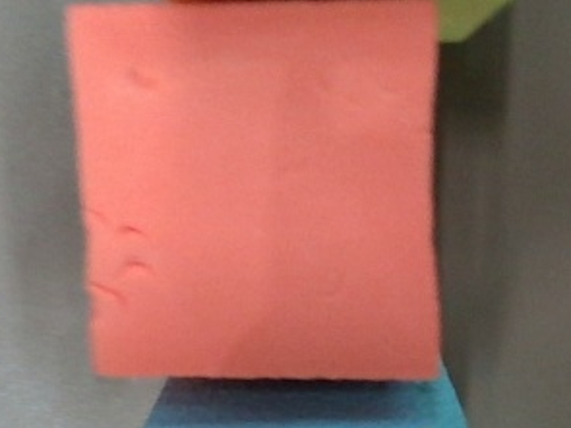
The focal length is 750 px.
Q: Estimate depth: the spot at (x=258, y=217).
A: ~12.3 cm
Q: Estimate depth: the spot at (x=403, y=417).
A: ~13.0 cm
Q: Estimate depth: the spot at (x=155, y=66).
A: ~12.2 cm
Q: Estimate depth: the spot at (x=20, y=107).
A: ~17.9 cm
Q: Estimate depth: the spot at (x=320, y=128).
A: ~12.1 cm
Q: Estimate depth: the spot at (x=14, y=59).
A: ~17.8 cm
